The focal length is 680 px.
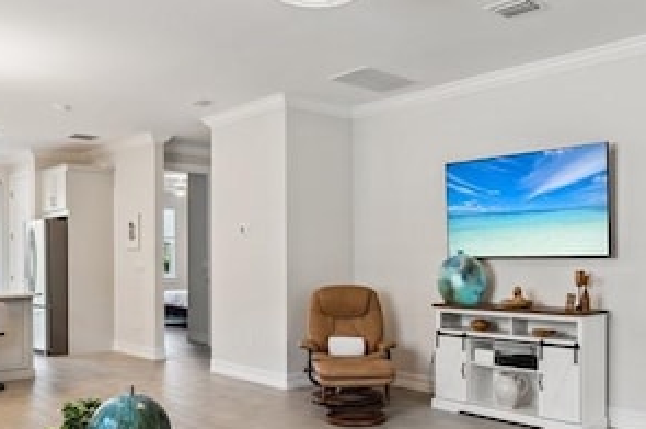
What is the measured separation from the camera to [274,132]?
6308 mm

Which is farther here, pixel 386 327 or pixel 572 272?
pixel 386 327

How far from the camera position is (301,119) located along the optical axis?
630 cm

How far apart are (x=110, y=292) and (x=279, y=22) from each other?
5.73 m

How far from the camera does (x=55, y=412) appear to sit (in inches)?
206

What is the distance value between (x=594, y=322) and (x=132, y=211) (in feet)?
19.3

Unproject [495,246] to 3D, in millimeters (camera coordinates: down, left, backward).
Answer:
(260, -1381, -5292)

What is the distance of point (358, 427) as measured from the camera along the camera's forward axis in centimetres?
465

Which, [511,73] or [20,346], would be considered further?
[20,346]

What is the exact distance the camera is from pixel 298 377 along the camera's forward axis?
6.16 meters

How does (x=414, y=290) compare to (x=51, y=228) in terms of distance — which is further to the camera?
(x=51, y=228)

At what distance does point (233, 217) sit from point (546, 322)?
330cm

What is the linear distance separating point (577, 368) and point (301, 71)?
303 cm

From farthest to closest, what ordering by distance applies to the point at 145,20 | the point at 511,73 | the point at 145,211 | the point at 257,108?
the point at 145,211 → the point at 257,108 → the point at 511,73 → the point at 145,20

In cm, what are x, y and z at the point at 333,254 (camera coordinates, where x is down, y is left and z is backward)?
(40, -12, -650)

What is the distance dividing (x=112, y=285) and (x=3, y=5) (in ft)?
17.9

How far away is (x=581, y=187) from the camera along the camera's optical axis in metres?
4.78

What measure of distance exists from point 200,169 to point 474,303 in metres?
4.97

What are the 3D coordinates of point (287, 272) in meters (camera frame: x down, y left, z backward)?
(0.54, 0.31, -6.13)

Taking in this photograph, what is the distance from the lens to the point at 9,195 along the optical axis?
10.1 m

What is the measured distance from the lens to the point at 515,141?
5.34 m

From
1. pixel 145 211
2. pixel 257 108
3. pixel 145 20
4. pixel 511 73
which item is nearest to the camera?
pixel 145 20

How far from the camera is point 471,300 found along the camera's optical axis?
5.29 meters
